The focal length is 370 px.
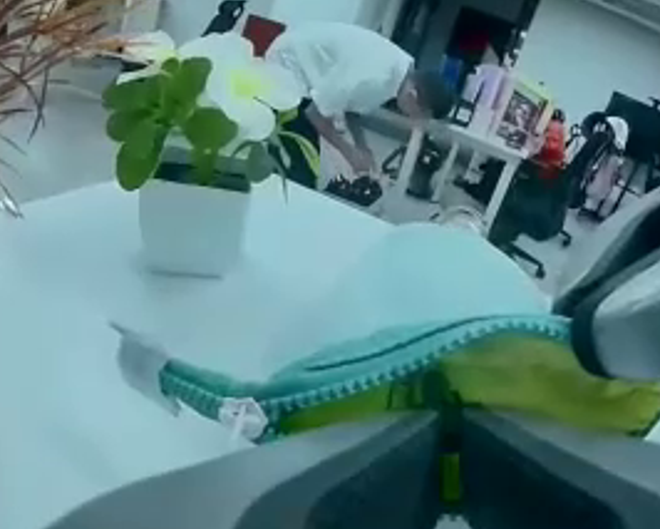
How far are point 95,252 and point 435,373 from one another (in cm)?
24.7

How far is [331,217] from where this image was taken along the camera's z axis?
0.388m

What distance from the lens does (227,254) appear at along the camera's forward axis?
250 mm

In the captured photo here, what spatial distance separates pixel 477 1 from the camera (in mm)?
3413

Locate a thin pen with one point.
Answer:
(452, 483)

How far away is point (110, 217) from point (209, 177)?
12.7cm

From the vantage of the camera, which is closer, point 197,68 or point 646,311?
point 646,311

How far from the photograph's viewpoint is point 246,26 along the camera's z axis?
2818 mm

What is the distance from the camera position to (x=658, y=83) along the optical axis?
9.360ft

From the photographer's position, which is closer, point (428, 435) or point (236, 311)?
point (428, 435)

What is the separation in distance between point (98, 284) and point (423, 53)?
457.4 cm

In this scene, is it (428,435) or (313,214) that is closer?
(428,435)

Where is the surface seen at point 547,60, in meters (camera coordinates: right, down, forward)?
(2.355, -2.330, 3.354)

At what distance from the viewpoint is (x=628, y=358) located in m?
0.071

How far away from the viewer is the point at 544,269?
7.215ft

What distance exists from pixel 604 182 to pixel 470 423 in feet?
10.786

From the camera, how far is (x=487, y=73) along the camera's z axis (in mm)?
1463

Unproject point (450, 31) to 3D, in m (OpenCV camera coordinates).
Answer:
(1.269, -2.715, 3.673)
